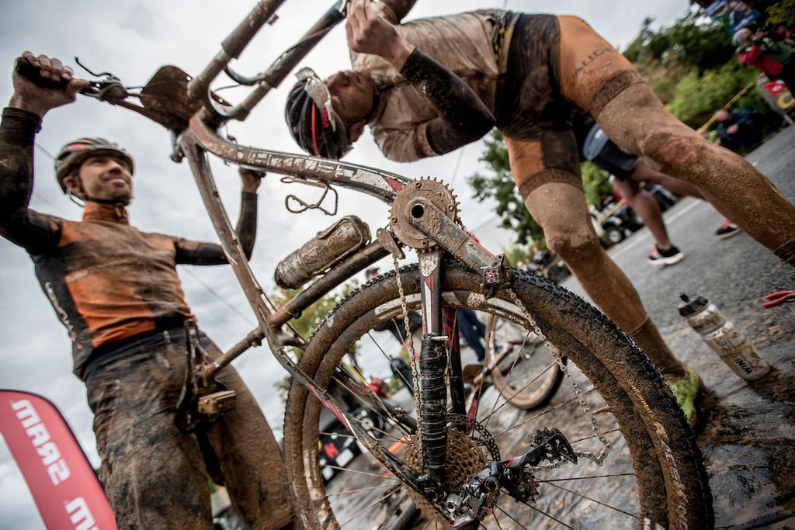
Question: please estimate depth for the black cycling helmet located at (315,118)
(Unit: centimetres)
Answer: about 87.9 cm

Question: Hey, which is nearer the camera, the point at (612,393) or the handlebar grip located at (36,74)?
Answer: the point at (612,393)

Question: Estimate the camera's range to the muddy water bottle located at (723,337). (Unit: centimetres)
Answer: about 82.0 cm

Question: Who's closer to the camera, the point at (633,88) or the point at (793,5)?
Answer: the point at (633,88)

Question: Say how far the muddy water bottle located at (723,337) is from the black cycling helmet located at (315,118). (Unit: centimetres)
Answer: about 97.1 cm

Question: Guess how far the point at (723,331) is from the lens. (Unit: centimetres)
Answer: about 82.5 cm

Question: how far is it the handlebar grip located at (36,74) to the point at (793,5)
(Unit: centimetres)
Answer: about 173.8 cm

